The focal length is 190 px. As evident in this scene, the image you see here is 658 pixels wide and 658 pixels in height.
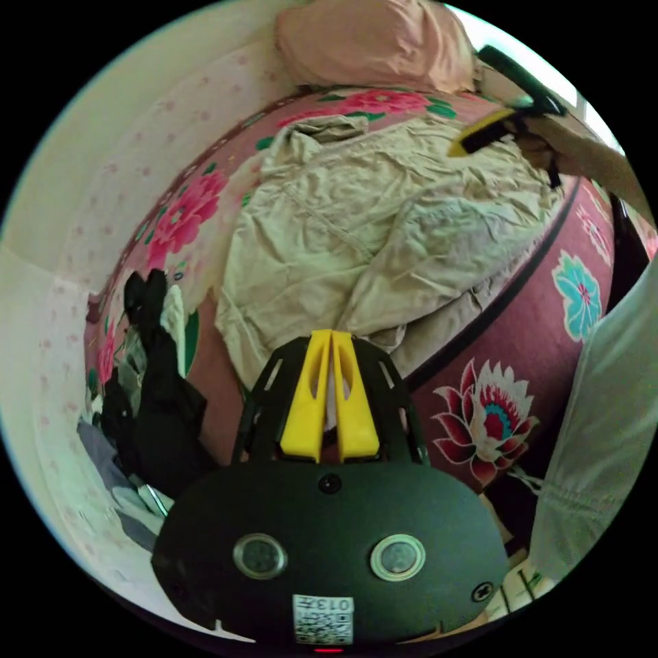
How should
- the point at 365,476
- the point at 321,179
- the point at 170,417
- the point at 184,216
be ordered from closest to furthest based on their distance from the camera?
1. the point at 365,476
2. the point at 170,417
3. the point at 321,179
4. the point at 184,216

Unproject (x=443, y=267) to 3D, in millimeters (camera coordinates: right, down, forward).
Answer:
(131, -78, 196)

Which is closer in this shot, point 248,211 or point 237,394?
point 237,394

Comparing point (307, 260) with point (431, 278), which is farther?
point (307, 260)

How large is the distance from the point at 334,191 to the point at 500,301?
346 millimetres

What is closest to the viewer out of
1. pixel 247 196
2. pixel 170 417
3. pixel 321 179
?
pixel 170 417

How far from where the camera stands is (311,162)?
35.5 cm

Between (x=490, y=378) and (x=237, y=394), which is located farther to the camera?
(x=237, y=394)

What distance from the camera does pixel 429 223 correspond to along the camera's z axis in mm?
211

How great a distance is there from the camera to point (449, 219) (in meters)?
0.203

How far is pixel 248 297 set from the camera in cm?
28.1

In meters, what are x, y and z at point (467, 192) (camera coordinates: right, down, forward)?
(0.219, -0.229, 0.213)

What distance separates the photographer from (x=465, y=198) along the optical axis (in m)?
0.215

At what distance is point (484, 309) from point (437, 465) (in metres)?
0.200

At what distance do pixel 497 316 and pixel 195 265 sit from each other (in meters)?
0.641

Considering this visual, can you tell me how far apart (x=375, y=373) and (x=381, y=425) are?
27 millimetres

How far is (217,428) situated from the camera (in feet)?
0.932

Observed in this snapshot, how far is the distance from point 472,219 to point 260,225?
0.367 meters

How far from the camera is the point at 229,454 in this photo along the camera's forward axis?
0.874 feet

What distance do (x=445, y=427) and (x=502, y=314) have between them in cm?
16.6

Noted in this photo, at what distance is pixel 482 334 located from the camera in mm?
202

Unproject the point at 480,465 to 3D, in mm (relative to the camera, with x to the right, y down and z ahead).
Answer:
(193, 170, 170)

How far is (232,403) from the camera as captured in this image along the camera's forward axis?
284mm
